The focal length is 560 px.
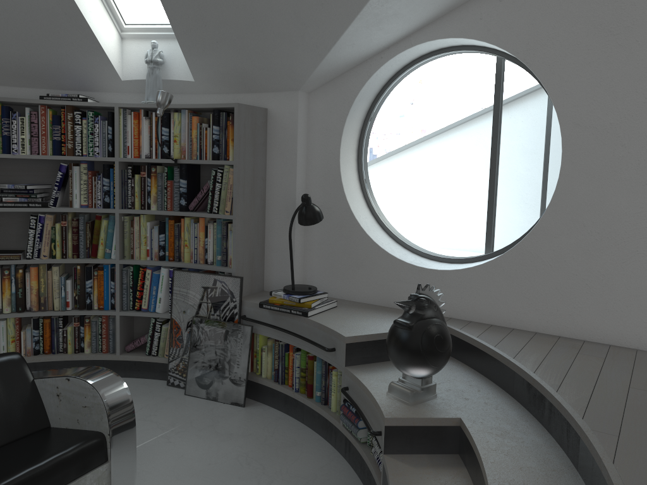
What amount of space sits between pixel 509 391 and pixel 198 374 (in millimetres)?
2148

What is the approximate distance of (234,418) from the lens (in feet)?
11.9

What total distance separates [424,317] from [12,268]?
3.07 meters

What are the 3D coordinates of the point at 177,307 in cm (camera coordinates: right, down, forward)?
(-106, 59, 408)

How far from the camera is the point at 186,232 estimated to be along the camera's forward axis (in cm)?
413

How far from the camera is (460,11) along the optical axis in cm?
344

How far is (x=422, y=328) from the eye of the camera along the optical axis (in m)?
2.64

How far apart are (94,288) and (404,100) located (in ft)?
106

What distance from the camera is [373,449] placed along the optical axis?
9.15 feet

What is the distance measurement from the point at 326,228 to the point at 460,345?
1290 mm

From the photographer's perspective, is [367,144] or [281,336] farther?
[367,144]

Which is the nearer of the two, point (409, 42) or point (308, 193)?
point (409, 42)

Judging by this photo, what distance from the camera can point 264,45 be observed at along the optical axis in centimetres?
363

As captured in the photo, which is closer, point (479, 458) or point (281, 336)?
point (479, 458)

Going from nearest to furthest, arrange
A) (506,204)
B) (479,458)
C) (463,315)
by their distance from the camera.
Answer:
(479,458), (463,315), (506,204)

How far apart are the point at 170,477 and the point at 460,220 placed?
2160 centimetres

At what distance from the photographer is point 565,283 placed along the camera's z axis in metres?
3.24

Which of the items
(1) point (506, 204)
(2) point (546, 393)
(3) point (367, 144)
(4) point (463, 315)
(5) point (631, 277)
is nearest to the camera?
(2) point (546, 393)

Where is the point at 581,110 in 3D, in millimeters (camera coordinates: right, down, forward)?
(1441, -645, 3128)

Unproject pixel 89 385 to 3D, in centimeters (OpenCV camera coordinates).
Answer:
(-104, 71, 248)

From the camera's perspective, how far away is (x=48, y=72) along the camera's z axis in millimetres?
4141

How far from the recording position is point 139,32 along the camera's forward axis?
4.17m

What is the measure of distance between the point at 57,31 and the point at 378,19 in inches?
86.6
